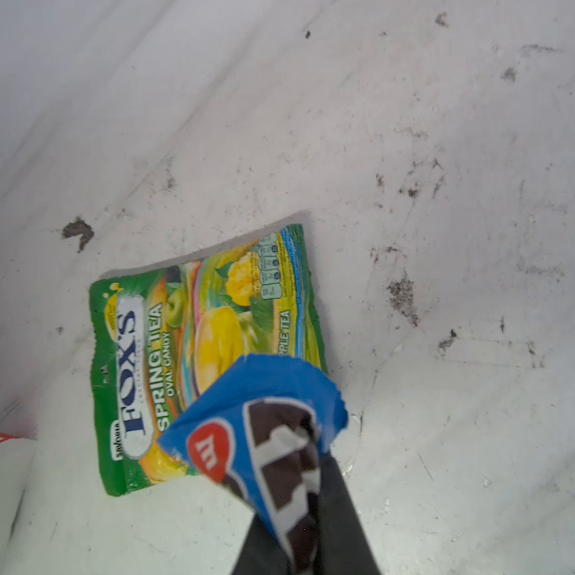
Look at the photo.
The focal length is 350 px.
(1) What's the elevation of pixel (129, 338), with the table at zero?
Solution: Its height is 2.0 centimeters.
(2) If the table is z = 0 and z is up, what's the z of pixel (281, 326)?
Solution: It's 3.0 centimeters up.
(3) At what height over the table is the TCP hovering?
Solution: I'd estimate 11.9 centimeters.
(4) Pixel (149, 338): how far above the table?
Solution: It's 2.5 centimeters up.
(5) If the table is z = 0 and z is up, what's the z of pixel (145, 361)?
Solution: It's 2.6 centimeters up.
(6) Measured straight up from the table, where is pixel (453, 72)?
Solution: Its height is 0.0 centimeters.
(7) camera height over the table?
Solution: It's 21.6 centimeters up.
